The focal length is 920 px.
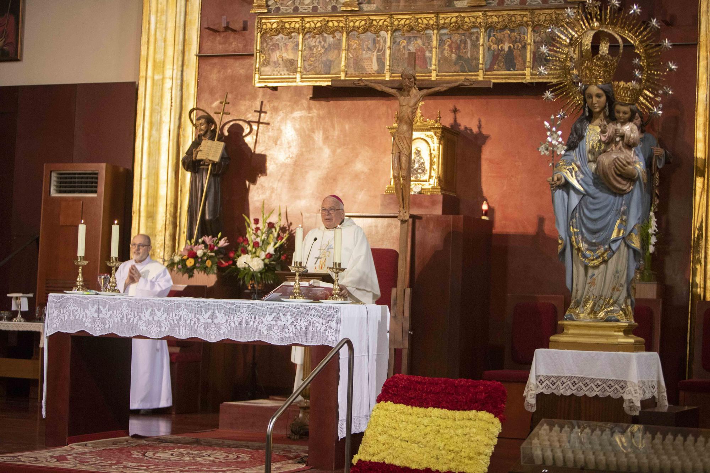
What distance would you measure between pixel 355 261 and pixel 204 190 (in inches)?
135

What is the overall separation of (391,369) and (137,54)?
584cm

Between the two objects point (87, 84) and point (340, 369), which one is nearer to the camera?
point (340, 369)

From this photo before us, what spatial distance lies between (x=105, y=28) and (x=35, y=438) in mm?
6044

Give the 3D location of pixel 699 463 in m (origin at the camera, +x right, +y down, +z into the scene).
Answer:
(1.33, 0.88, 3.56)

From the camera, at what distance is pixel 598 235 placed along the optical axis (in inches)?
266

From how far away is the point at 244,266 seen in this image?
360 inches

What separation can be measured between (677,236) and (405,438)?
5.51m

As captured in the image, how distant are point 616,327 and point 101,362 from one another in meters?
3.71

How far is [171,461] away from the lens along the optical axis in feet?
19.0

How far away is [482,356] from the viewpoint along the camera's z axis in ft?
30.5

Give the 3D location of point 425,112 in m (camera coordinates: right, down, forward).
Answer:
(0.76, -1.33, 9.93)

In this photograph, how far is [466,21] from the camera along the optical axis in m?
9.48

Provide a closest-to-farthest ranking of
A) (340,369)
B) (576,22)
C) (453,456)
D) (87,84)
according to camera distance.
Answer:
(453,456)
(340,369)
(576,22)
(87,84)

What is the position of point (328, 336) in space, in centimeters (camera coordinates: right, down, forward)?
(-17, 62, 573)

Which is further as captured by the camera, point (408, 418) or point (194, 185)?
point (194, 185)

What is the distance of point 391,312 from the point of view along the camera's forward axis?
7.05 metres

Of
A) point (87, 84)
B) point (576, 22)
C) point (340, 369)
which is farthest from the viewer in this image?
point (87, 84)

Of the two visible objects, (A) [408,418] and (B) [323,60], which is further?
(B) [323,60]

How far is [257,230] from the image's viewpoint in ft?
32.2

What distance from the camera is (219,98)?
35.1ft

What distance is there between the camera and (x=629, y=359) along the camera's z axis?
6344 millimetres

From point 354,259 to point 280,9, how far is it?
3.98m
